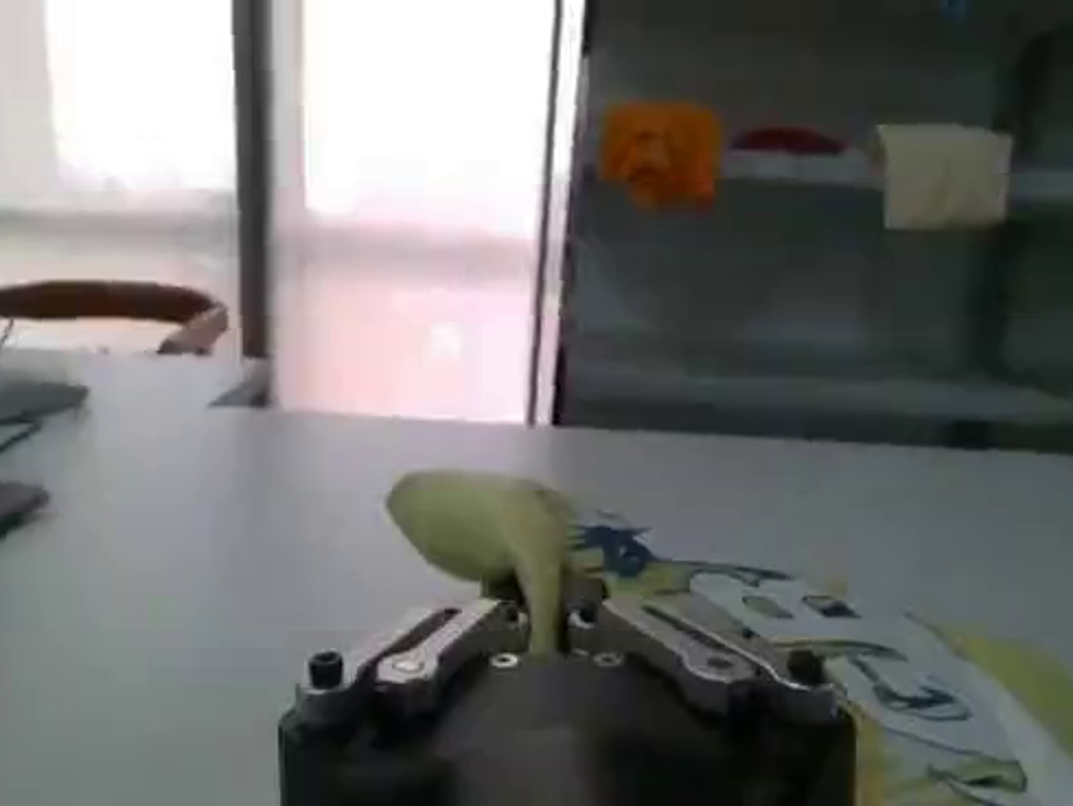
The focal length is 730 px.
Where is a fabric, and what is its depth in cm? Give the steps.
Position in the image: (947, 160)
Opposite edges: (885, 177), (1008, 177)
Span in pixels = 1008 - 885 = 123 px
Actual span ~ 19.3 cm
Distance from the camera = focal length * actual span / span in pixels = 730 * 19.3 / 123 = 114.5 cm
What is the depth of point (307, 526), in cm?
42.3
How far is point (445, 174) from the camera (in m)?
1.663
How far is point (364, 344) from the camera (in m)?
1.769
